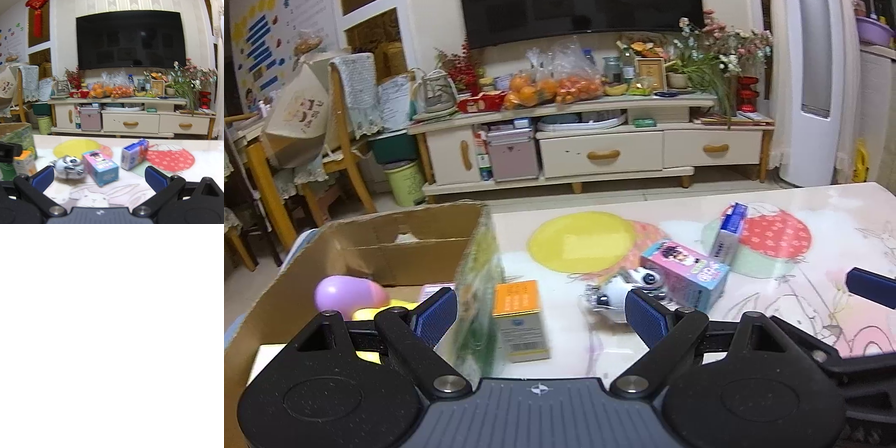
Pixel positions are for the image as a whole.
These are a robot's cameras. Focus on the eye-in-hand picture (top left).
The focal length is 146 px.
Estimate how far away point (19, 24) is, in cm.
141.1
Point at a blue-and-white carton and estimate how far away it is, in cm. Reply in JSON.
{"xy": [134, 156], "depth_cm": 28.6}
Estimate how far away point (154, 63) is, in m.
1.25
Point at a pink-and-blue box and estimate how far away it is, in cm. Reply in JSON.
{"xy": [101, 168], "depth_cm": 25.0}
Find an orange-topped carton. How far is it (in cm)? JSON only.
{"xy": [24, 162], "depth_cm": 24.5}
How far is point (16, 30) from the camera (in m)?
1.46
